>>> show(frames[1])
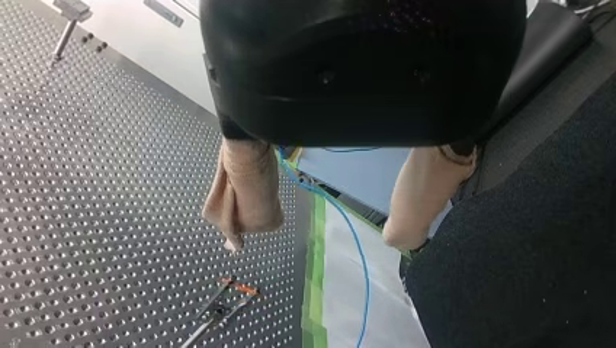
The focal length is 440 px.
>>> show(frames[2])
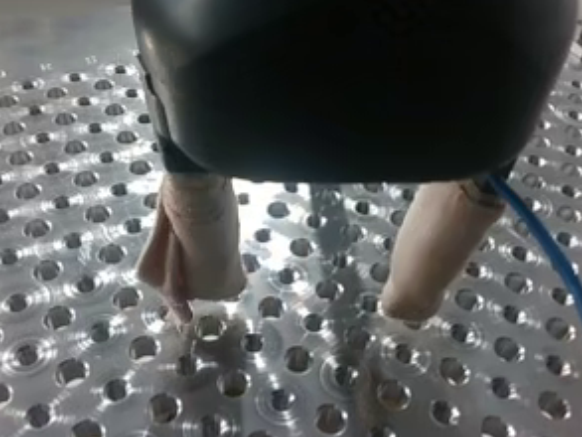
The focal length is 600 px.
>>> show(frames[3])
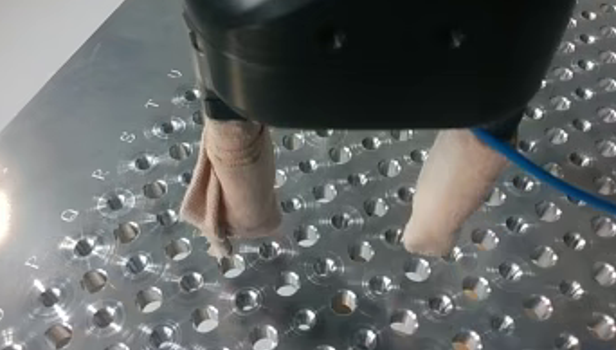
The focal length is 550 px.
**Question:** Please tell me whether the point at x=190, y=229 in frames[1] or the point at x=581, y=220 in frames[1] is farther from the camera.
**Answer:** point at x=581, y=220 in frames[1]

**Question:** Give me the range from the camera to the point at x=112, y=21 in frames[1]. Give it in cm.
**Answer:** 122.9

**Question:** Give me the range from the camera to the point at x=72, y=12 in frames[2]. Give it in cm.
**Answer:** 31.4

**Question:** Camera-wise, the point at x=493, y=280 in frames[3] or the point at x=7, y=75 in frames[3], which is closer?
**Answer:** point at x=493, y=280 in frames[3]

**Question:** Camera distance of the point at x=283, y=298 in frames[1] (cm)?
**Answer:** 70.2

